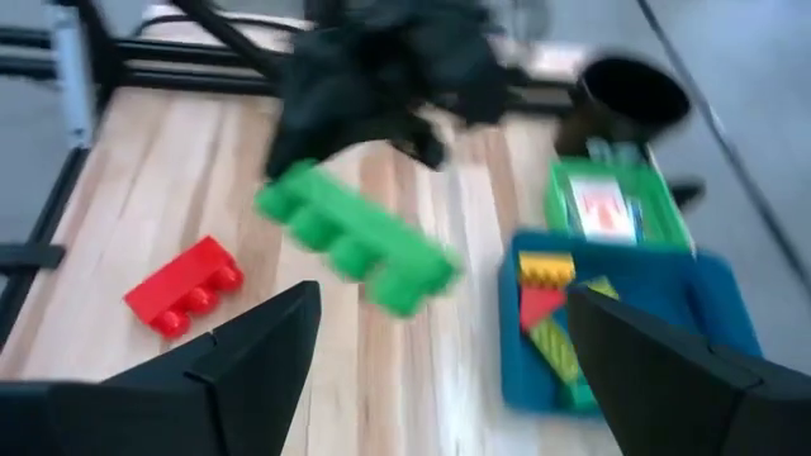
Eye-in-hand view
<question>For a two-finger grasp, how wide is the long green brick at (382,252)? I need it in centimetres. No need to be exact.</question>
<answer>4</answer>
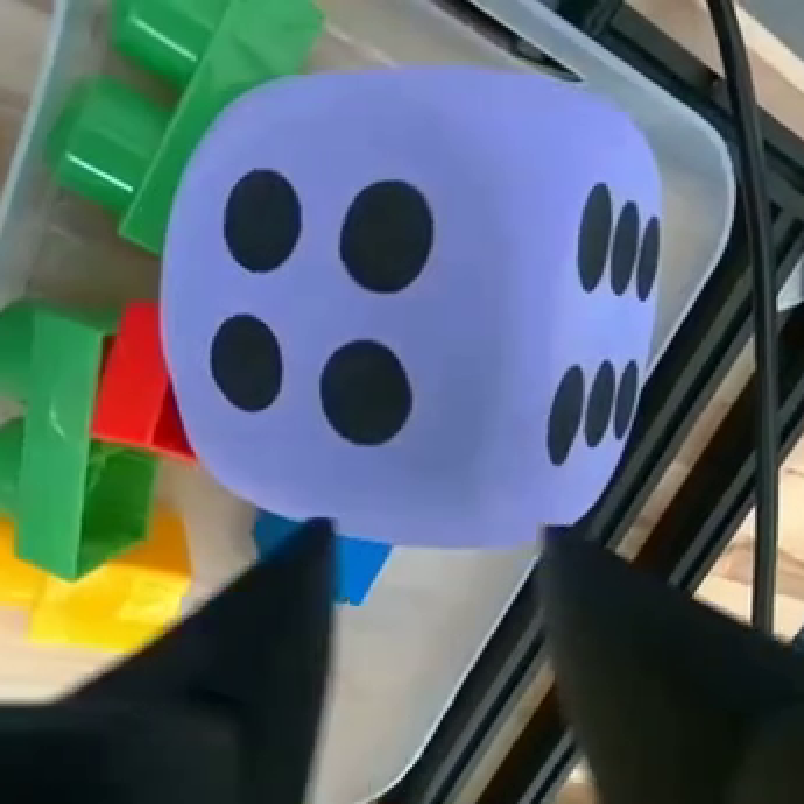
<question>For a two-finger grasp, how wide is the purple dice at (411,252)? I need it in centimetres. No need to be exact.</question>
<answer>9</answer>
